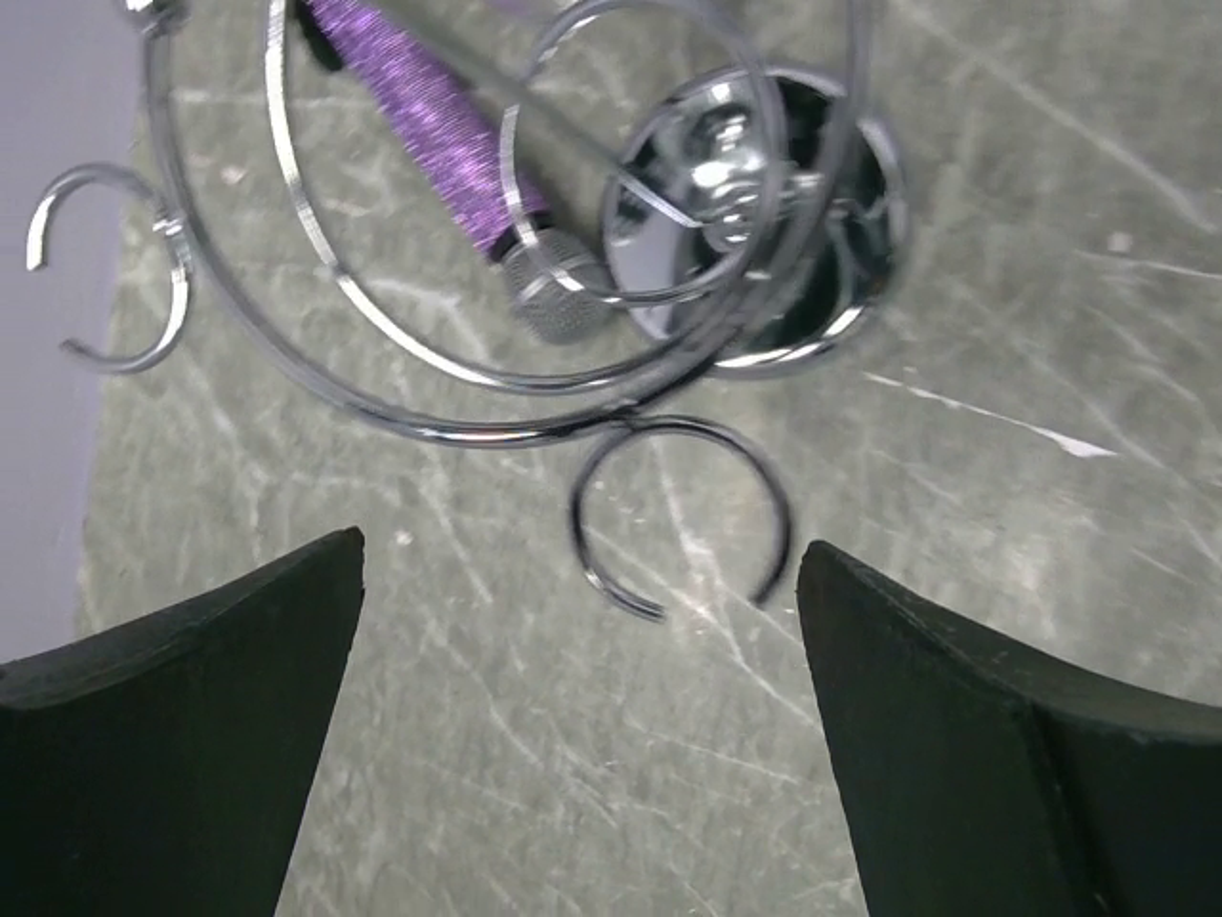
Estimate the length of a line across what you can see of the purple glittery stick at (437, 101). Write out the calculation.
True span ≈ 4.3 cm
Edges: (395, 131), (461, 85)
Span in pixels = √((461 - 395)² + (131 - 85)²) = 80 px
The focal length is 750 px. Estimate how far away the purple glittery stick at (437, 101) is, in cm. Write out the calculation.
Distance from the camera = focal length · true span / span in pixels = 750 · 4.3 / 80 = 40.3 cm
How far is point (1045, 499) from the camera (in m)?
0.34
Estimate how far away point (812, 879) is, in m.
0.40
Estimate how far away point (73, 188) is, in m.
0.47
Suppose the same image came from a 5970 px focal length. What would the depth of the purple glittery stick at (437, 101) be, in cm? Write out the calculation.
Distance from the camera = focal length · true span / span in pixels = 5970 · 4.3 / 80 = 320.9 cm
